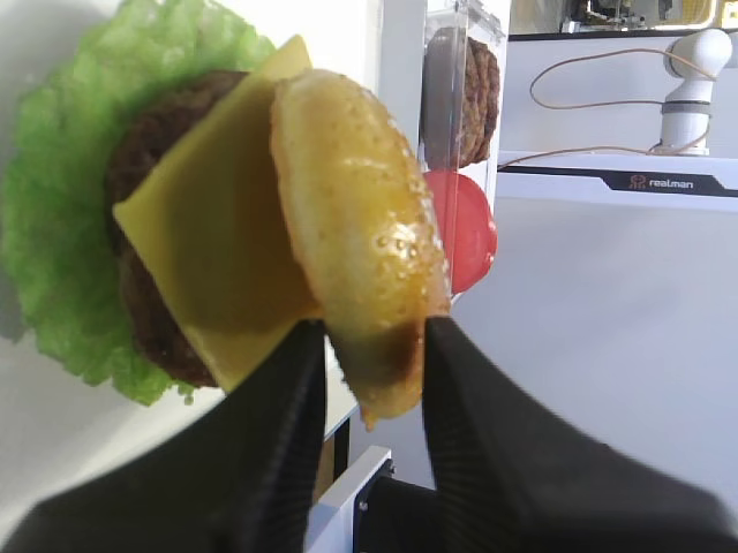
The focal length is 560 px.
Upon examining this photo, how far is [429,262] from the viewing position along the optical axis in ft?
0.40

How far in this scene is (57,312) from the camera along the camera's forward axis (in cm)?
13.2

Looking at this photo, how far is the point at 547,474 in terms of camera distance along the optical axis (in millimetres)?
62

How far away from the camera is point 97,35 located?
125mm

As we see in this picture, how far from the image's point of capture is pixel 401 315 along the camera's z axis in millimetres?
117

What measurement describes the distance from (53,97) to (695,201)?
1196 mm

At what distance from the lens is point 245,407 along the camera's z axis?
81 mm

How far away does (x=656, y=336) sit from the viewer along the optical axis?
5.588ft

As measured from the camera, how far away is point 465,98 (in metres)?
0.34

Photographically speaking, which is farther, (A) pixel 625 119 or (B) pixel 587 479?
(A) pixel 625 119

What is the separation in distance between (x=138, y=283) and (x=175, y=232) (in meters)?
0.01

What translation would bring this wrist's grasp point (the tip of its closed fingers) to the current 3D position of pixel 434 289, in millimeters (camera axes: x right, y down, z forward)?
(13, -19, 4)

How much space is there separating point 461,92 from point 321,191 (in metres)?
0.25

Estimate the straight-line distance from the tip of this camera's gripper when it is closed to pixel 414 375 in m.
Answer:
0.01

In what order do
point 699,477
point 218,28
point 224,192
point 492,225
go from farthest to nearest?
point 699,477 > point 492,225 > point 218,28 > point 224,192

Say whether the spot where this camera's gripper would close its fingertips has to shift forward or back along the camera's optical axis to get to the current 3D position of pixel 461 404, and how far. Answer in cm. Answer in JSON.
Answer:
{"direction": "back", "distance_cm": 3.6}

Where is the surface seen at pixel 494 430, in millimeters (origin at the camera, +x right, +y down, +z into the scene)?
(16, 24, 74)

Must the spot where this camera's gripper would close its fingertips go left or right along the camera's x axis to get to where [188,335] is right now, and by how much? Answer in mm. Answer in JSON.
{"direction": "left", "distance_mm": 45}

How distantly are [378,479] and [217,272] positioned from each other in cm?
46.9

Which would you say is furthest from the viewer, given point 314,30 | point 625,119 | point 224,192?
point 625,119

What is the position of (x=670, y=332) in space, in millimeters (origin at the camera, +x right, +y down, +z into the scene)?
(886, 243, 1683)

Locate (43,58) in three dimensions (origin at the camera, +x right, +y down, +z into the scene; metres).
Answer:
(-0.079, -0.046, 0.138)

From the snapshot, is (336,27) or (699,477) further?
(699,477)

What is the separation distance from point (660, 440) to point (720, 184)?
3.403ft

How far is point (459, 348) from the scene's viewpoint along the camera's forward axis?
0.331ft

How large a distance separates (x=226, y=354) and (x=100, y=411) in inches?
2.11

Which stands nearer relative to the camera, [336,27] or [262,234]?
[262,234]
